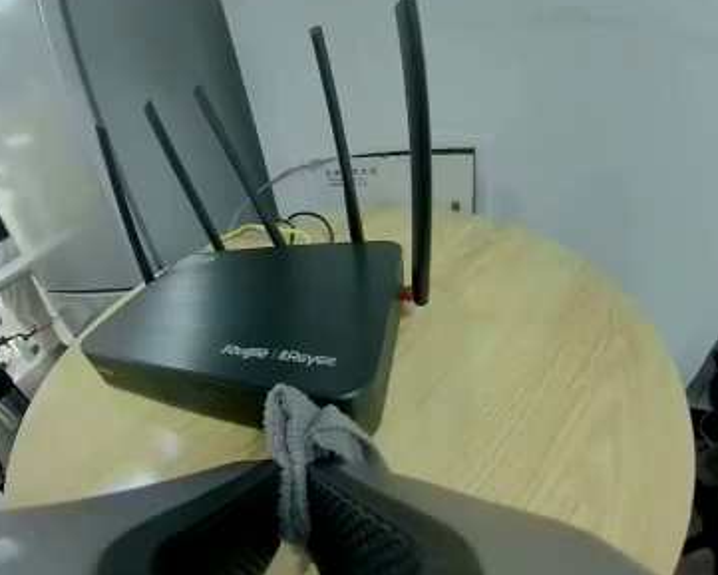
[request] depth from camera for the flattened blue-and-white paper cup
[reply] I can't spot any flattened blue-and-white paper cup.
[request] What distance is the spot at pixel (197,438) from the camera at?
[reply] 14.7 centimetres
